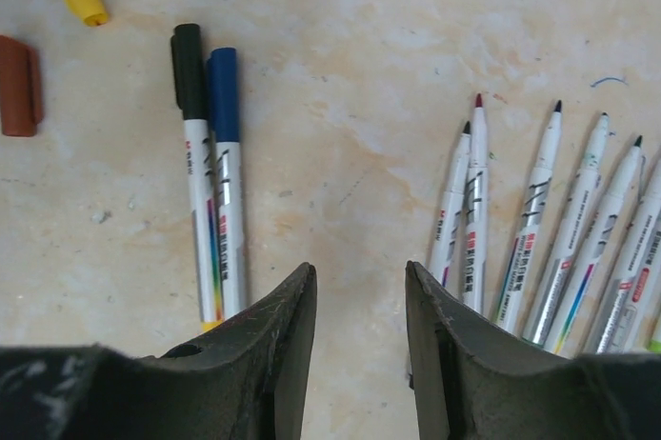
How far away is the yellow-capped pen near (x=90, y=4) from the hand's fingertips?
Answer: 16.3 cm
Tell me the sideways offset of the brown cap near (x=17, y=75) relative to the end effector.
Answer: left 14.7 cm
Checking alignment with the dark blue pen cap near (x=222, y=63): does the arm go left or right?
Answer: left
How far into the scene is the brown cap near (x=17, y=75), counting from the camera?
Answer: 17.3 cm
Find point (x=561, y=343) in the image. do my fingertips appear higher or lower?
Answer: higher
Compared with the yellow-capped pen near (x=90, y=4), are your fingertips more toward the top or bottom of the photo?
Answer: bottom
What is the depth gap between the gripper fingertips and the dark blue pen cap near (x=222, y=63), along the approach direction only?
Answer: 8.7 cm
